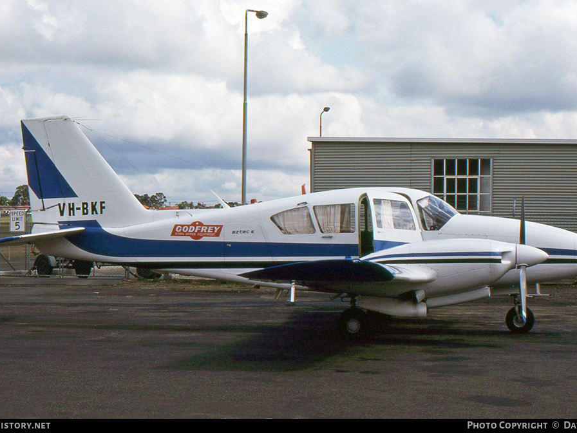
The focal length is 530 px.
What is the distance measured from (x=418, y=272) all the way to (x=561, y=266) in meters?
2.60

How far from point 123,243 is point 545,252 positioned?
741 centimetres

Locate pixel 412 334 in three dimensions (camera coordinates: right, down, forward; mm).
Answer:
(2067, 1960, 8797)

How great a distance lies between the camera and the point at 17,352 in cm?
740

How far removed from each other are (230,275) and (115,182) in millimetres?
3288

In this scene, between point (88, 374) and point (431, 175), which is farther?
point (431, 175)

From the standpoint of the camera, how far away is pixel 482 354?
713cm

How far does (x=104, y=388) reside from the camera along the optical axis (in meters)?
5.60

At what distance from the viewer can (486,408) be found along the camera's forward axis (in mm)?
4818

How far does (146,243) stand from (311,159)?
38.8 ft

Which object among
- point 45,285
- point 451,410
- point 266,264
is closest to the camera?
point 451,410

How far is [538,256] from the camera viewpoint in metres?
7.82

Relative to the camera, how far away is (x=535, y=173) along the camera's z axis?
19.8m

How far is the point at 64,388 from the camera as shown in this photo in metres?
5.63

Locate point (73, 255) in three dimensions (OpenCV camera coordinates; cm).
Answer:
(-420, 76, 1048)

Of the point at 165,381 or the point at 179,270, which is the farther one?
the point at 179,270

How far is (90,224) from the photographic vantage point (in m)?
10.4

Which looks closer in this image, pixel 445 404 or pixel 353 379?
pixel 445 404

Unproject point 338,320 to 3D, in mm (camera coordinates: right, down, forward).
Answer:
(797, 1659, 8450)

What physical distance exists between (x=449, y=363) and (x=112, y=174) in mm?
7501

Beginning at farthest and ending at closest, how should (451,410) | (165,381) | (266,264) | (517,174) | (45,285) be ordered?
(517,174) > (45,285) > (266,264) > (165,381) > (451,410)

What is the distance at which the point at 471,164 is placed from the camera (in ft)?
66.3

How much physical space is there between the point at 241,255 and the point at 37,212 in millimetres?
4531
